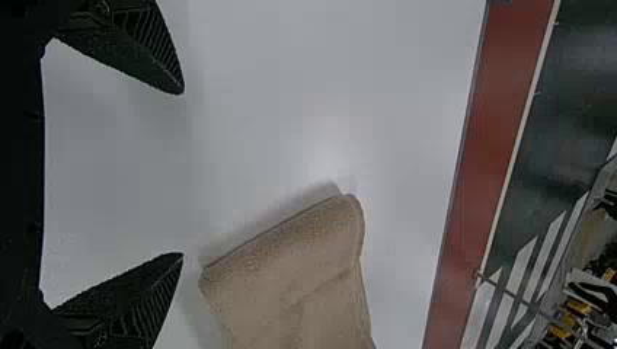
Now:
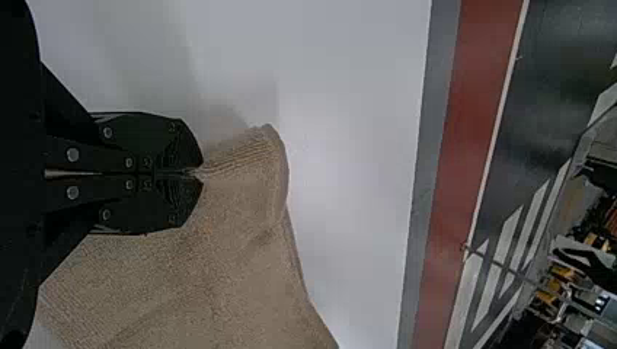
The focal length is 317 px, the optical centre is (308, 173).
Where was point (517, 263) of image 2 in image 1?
[530, 295]
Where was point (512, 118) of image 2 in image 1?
[530, 150]
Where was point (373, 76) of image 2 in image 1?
[423, 150]
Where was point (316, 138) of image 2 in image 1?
[380, 197]
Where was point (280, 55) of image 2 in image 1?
[365, 144]
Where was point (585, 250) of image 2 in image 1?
[603, 286]
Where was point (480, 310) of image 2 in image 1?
[492, 338]
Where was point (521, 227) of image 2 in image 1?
[536, 258]
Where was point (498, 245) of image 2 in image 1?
[511, 274]
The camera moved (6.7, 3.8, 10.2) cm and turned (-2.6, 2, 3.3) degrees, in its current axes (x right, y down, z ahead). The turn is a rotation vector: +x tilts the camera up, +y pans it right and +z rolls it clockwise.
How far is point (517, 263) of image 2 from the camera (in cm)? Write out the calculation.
Same point in image 1: (530, 295)
Lens distortion: small
With the camera's turn undone = (530, 295) rotated by (2.6, -2, -3.3) degrees = (517, 264)
Shift in y = 264 - 263 = 1 px, too small to triangulate
Depth ≈ 506.6 cm
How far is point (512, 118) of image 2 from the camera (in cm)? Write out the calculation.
Same point in image 1: (530, 150)
Lens distortion: small
With the camera's turn undone = (530, 150) rotated by (2.6, -2, -3.3) degrees = (513, 124)
Shift in y = 124 - 118 = 6 px, too small to triangulate
Depth ≈ 283.8 cm
